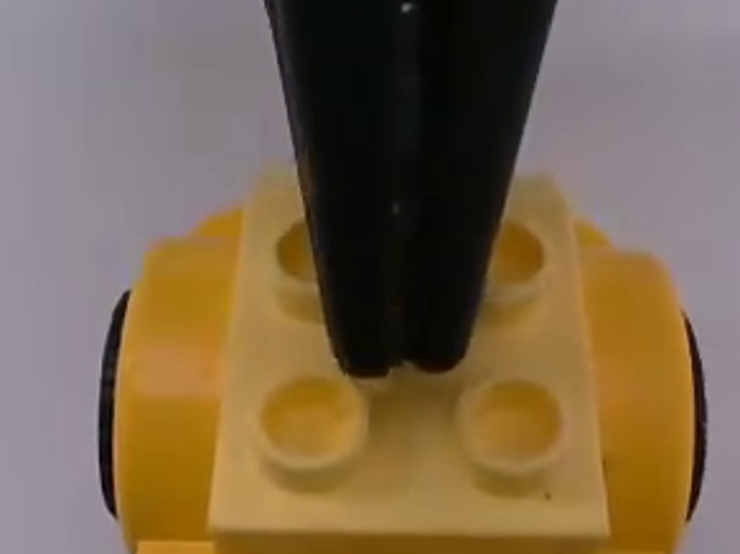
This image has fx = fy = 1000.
Between pixel (x=420, y=100) and pixel (x=120, y=402), the more distant from the lens is pixel (x=120, y=402).
Between pixel (x=392, y=1) and pixel (x=530, y=324), the distance is 0.031 m.
The estimated depth of pixel (x=385, y=359) from the camera is 0.075 m.
The estimated distance from pixel (x=47, y=199) to pixel (x=420, y=100) is 0.093 m.
Measured from the camera, pixel (x=563, y=77) is 0.161 m away.
